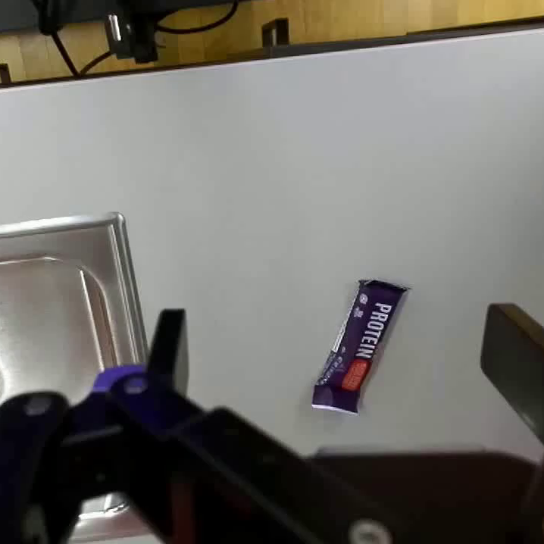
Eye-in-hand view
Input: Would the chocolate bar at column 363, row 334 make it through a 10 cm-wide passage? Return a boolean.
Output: True
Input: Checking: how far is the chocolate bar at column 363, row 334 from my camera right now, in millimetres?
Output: Depth: 522 mm.
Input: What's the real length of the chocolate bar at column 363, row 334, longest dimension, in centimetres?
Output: Best guess, 13.6 cm.
